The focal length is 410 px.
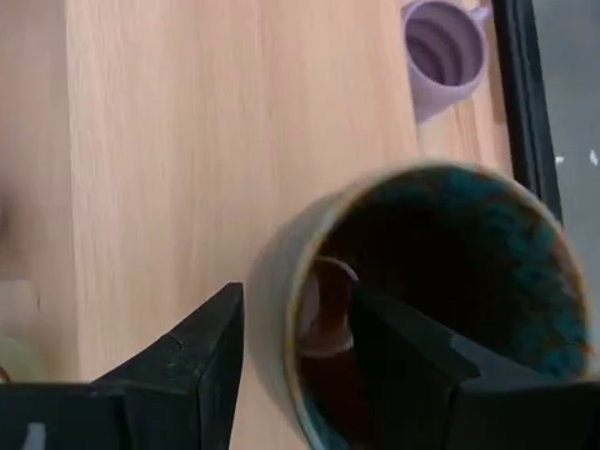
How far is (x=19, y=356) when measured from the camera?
26.5cm

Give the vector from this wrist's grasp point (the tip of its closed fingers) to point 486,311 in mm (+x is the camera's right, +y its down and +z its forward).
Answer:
(63, 10, 36)

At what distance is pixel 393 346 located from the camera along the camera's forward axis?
82 millimetres

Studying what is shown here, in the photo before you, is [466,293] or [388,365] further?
[466,293]

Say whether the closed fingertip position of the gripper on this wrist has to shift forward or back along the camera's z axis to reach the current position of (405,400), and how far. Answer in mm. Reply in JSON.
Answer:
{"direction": "back", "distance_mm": 32}

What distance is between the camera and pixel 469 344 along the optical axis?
7.4cm

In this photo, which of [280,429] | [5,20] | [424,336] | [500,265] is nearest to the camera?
[424,336]

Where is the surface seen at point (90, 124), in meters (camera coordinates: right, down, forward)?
(-0.103, -0.050, 0.192)

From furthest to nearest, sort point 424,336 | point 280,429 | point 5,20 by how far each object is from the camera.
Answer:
1. point 5,20
2. point 280,429
3. point 424,336

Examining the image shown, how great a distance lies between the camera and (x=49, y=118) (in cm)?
31.7

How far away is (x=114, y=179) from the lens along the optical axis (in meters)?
0.193

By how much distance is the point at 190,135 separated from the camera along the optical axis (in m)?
0.209

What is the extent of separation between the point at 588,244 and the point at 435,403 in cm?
192.4

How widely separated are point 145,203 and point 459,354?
6.57 inches

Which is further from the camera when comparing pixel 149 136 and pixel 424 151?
pixel 424 151

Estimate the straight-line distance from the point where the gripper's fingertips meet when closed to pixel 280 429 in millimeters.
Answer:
129

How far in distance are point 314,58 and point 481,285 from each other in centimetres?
15.8

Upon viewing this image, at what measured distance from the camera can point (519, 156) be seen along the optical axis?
464 millimetres

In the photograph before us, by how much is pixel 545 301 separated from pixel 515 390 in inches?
3.63

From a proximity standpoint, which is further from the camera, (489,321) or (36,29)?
(36,29)

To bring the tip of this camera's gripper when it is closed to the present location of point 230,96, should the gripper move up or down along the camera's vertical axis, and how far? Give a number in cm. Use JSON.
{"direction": "up", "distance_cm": 8.9}

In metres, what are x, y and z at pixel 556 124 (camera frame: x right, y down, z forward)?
(0.993, -0.391, 1.675)

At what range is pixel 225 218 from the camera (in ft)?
0.688

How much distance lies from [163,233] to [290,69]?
0.116m

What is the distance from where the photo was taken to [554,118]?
167.4cm

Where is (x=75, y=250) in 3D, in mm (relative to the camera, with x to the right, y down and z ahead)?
(-106, 12, 183)

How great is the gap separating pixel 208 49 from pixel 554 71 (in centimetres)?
188.8
